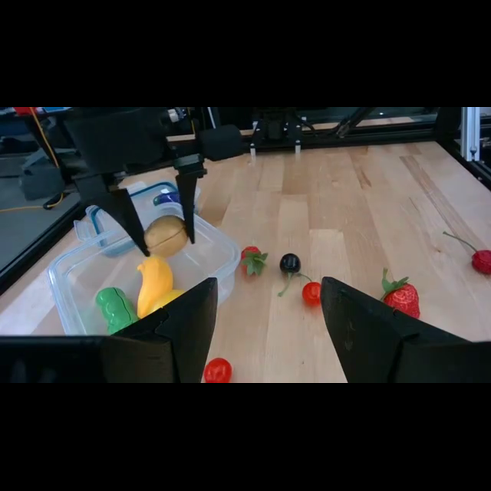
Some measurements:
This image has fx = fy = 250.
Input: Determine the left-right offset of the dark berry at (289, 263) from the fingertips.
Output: 1.6 inches right
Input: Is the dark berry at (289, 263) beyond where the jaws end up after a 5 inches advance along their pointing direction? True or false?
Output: true
